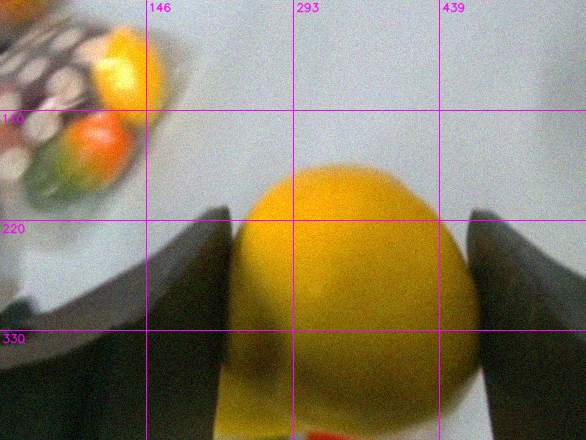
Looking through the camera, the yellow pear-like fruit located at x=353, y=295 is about 11.2 cm away.
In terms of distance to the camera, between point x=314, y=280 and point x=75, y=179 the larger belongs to point x=75, y=179.
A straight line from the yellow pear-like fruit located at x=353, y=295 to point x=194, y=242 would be 3.3 cm long.
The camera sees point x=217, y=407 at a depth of 12.1 cm.
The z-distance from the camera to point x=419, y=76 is 44.9 cm.
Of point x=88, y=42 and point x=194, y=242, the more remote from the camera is point x=88, y=42.
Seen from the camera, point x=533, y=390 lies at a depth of 8.7 cm.
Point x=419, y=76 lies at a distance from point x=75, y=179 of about 31.7 cm.
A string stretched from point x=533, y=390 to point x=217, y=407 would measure 6.7 cm.
